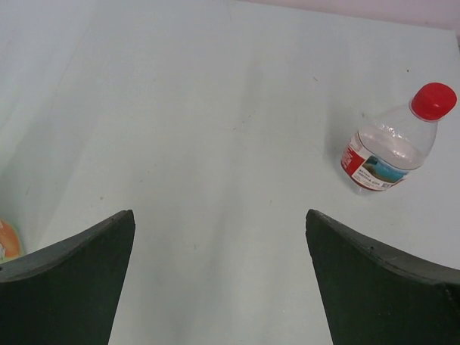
If we only count the gripper's forward direction, how far is the bottle at (392,147) from the fingertips (m)? A rough figure will do. Digits only.
Answer: 0.15
Tell me if the bottle at (392,147) is further right than the fingers.
Answer: yes
